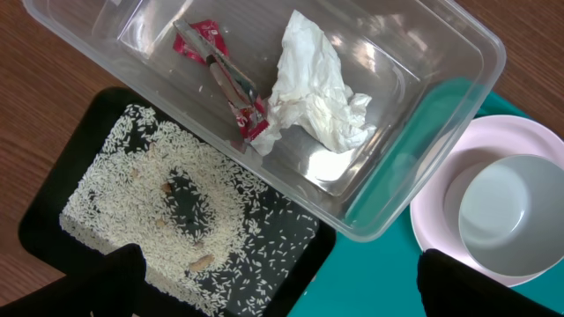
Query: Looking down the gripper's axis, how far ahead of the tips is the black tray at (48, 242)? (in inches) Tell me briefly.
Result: Looks like 6.2 inches.
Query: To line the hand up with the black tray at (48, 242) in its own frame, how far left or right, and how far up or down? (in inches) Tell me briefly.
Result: It's 9.7 inches to the left and 5.4 inches down.
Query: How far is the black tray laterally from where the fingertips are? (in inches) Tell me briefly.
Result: 9.7 inches to the left, roughly.
